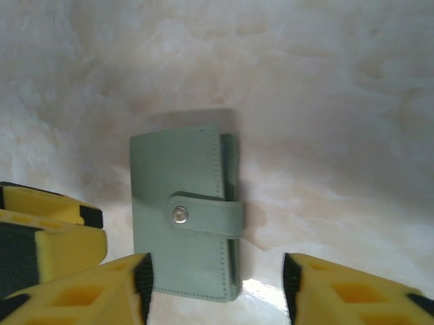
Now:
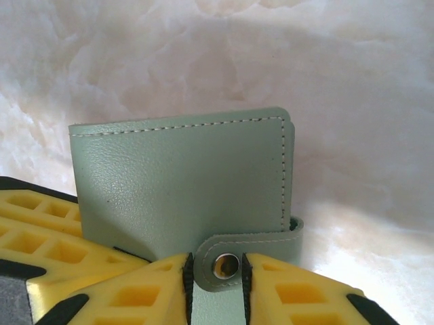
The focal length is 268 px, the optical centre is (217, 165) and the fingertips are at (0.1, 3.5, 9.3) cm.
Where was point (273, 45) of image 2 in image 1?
[245, 61]
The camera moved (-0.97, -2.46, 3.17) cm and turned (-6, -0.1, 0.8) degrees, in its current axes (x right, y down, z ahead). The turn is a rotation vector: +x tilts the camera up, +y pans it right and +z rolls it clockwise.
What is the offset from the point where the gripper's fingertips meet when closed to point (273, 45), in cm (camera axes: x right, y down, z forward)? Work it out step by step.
Match in image 1: (245, 61)
Lens distortion: small
Corrected for the turn = (245, 61) rotated by (6, 0.1, -0.8) degrees = (245, 27)
Parallax in x = 245 - 273 = -28 px
Pixels from centre = 245 - 217 = 28 px
Depth = (focal length × move right - pixels from centre × move ahead) / parallax = (268 × (-0.97) - 28 × 3.17) / (-28) = (-259.96 - 88.76) / (-28) = -348.72 / (-28) = 12.5 cm
Right of the camera = (x - centre x) × depth / focal length = (273 - 217) × 12.5 / 268 = 2.6 cm
Down from the camera = (y - centre y) × depth / focal length = (45 - 165) × 12.5 / 268 = -5.6 cm
Offset = (right, down, depth) - fingertips = (2.6, -5.6, 12.5) - (0.1, 3.5, 9.3) = (2.5, -9.1, 3.2) cm
Between the fingers? no
